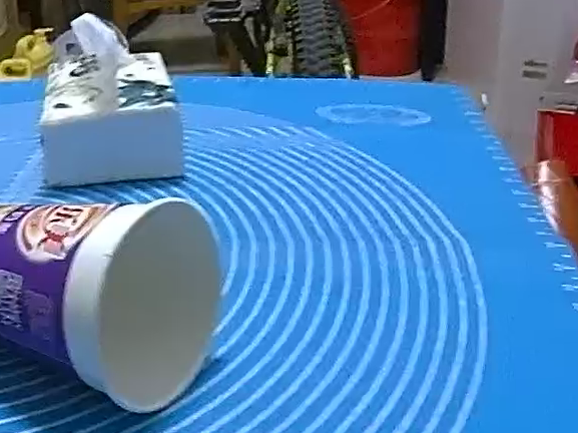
**Depth check: which is nearer the camera, the tissue box at (102, 128) or the purple printed cup at (113, 292)?**
purple printed cup

**Does a 6 cm opening suffice to grasp the tissue box at (102, 128) across its width? Return a boolean.**
False

